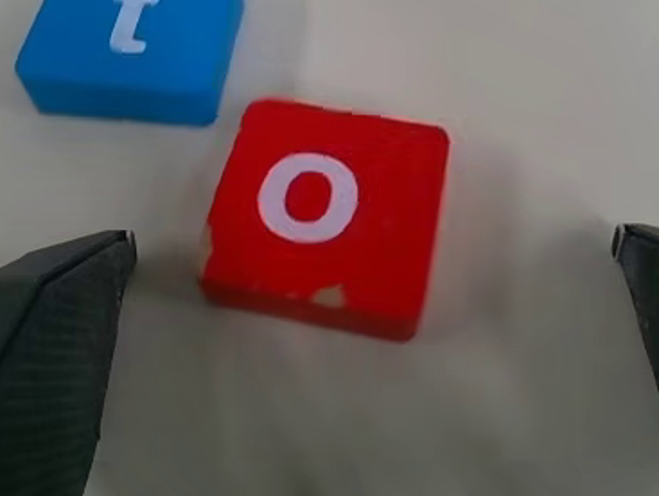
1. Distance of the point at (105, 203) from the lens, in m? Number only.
0.115
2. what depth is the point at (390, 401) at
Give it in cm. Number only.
10.3
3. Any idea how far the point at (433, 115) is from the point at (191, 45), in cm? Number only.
4.2
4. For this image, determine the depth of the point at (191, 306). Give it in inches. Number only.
4.3
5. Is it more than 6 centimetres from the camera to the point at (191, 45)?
yes
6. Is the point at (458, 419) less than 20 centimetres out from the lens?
yes
